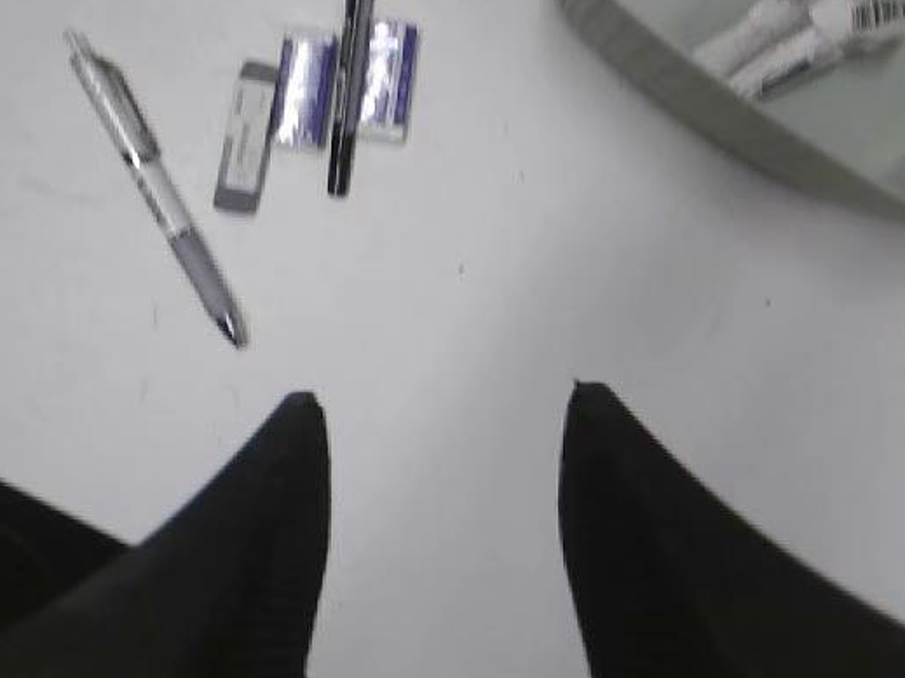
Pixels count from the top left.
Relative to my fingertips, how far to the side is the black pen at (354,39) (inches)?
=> 1.3 in to the left
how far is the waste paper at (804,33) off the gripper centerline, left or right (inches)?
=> 5.7 in to the right
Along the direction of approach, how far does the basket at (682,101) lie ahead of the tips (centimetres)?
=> 22.3 cm
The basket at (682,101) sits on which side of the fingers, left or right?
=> right
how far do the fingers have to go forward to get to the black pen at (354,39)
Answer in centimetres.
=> 25.0 cm
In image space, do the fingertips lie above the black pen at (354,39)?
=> no
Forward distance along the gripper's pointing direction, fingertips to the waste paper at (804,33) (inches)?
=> 9.6 in
